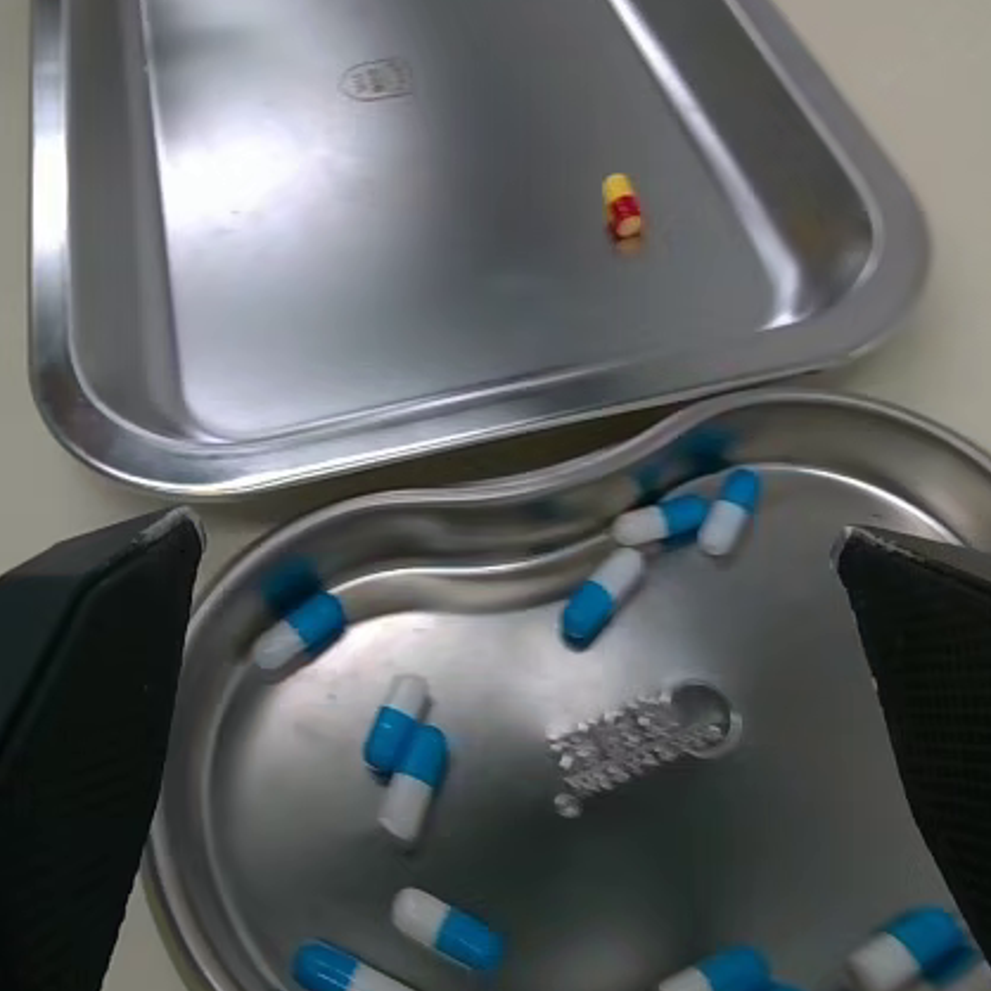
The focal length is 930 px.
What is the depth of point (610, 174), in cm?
26.5
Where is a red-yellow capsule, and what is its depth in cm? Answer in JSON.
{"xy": [622, 205], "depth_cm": 24.8}
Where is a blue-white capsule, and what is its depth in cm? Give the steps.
Position in the image: (442, 928)
Edges: (395, 904), (501, 957)
Size in pixels = sqrt((501 - 395)^2 + (957 - 904)^2) = 119 px
True size ≈ 2.0 cm
Distance = focal length * true size / size in pixels = 930 * 2.0 / 119 = 15.6 cm
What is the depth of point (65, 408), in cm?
19.8
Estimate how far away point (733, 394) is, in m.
0.192
